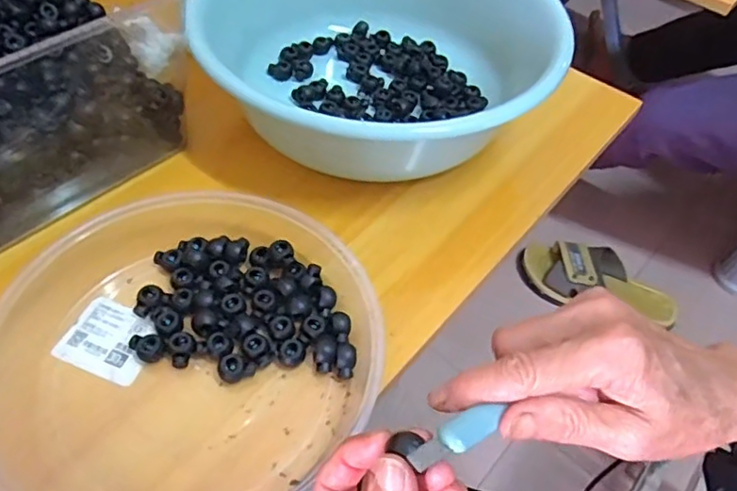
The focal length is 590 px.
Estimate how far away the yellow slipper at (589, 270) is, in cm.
103.7
